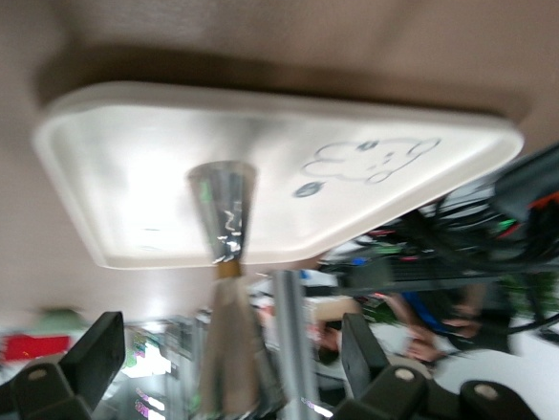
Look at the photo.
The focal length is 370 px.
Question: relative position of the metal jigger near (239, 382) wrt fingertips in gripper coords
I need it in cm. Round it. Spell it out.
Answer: Right by zero centimetres; down by two centimetres; back by zero centimetres

